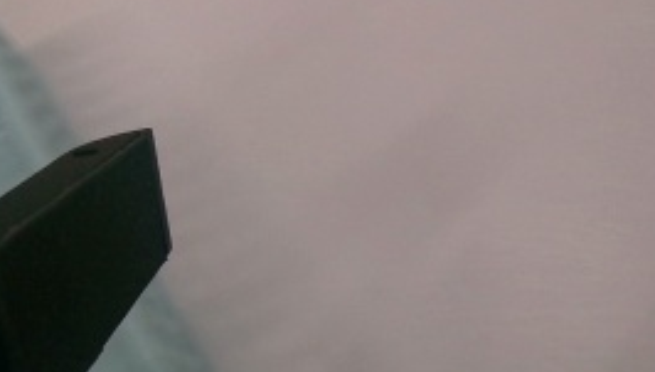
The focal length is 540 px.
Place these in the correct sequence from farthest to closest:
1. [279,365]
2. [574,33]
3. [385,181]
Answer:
[574,33], [385,181], [279,365]

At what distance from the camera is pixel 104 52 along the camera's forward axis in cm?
27.5

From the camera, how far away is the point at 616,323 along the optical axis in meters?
0.198

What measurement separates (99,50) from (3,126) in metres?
0.055

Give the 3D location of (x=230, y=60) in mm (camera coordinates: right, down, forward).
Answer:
(-46, -61, 266)

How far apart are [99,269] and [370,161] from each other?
0.172m

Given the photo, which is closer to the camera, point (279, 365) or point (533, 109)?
point (279, 365)

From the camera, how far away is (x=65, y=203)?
2.64 inches

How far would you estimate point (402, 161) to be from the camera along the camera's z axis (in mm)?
235

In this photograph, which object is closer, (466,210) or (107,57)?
(466,210)

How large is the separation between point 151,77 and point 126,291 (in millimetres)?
206

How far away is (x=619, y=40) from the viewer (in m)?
0.249

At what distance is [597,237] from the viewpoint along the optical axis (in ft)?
0.697

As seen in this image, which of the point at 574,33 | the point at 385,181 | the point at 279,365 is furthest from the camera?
the point at 574,33

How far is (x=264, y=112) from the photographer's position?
252mm

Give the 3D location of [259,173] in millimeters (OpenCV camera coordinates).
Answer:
(-29, -6, 240)

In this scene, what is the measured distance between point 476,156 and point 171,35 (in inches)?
6.40

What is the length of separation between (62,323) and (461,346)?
0.164 meters

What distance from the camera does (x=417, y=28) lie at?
10.41 inches

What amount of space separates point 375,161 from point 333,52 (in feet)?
0.208

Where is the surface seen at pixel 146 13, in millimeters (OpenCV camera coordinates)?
(-91, -89, 283)

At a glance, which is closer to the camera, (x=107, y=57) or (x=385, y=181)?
(x=385, y=181)

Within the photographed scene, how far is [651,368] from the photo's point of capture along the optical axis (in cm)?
19.0
